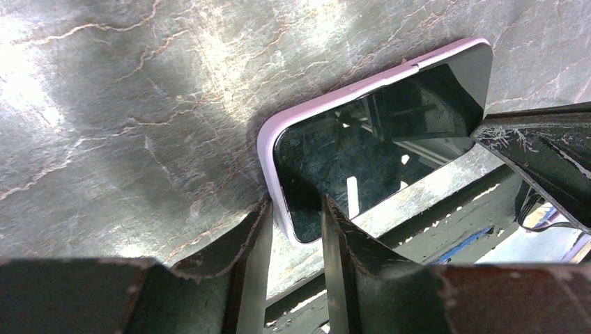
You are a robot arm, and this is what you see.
Q: Current distance from fingertips to the lilac phone case @ <335, 99> in cm? Number only.
A: 5
